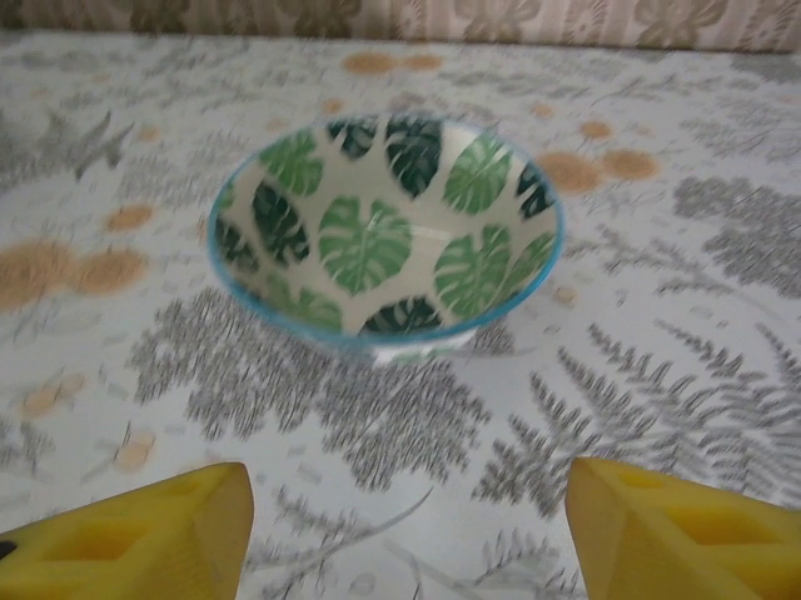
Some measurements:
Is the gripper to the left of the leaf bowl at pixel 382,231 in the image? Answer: No.
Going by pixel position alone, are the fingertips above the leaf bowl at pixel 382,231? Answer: No.
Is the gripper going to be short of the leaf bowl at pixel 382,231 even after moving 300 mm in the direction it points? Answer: No.
